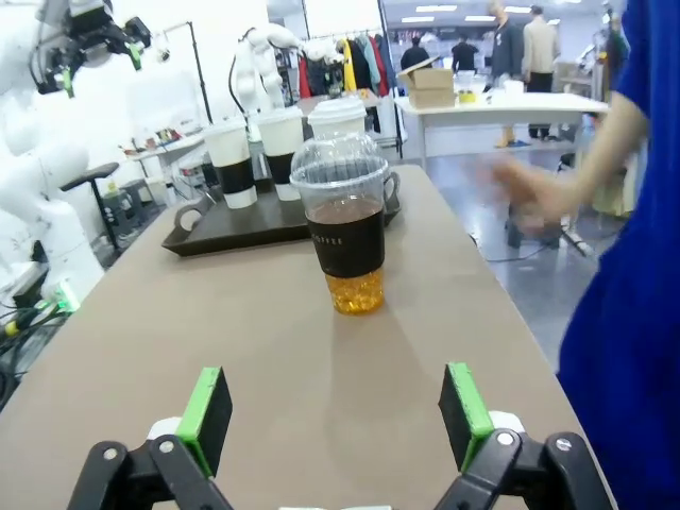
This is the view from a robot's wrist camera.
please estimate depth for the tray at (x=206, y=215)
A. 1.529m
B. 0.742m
B.
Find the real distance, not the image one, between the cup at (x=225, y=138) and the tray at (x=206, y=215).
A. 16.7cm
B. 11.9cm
A.
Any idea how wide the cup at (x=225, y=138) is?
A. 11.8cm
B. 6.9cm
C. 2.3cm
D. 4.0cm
B.
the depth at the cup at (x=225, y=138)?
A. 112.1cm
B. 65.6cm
B.
